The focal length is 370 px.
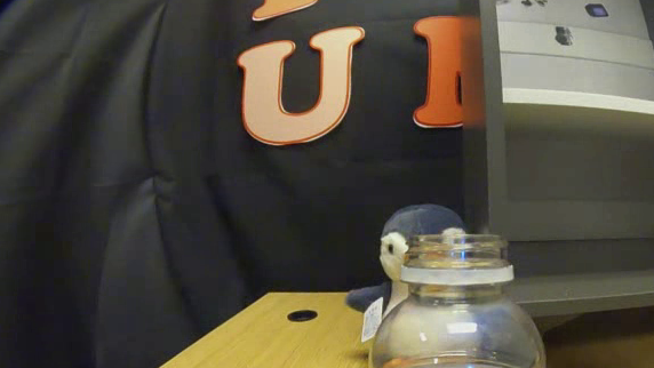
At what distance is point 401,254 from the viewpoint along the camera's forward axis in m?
0.352

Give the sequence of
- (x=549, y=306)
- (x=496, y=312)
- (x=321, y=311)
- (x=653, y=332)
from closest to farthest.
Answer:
(x=496, y=312), (x=549, y=306), (x=653, y=332), (x=321, y=311)

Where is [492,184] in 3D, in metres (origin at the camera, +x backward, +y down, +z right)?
(-0.264, -0.002, 0.127)

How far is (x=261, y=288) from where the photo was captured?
87.4 cm

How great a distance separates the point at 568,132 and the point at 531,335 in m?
0.415

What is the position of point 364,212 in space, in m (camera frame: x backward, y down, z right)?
(-0.760, 0.066, 0.077)

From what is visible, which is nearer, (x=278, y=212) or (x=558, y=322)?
(x=558, y=322)

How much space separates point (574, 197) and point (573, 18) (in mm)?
399

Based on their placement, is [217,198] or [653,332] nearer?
[653,332]

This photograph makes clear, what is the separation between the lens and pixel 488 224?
26.9 centimetres

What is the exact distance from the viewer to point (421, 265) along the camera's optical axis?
0.373ft

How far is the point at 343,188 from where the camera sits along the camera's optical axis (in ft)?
2.540

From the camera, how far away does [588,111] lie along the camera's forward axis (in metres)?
0.257

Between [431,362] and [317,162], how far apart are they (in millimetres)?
710

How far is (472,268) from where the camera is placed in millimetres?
106

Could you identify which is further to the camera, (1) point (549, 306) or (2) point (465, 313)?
(1) point (549, 306)

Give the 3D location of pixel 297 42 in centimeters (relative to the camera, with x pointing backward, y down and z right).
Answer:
(-84.2, -39.0, -9.7)

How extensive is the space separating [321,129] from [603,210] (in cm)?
58.7

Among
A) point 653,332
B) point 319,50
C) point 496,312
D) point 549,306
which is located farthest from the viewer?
point 319,50

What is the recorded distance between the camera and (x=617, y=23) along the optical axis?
47.8cm

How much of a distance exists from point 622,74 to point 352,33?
0.576 m

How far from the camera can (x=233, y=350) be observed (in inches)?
19.77

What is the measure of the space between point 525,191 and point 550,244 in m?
0.099
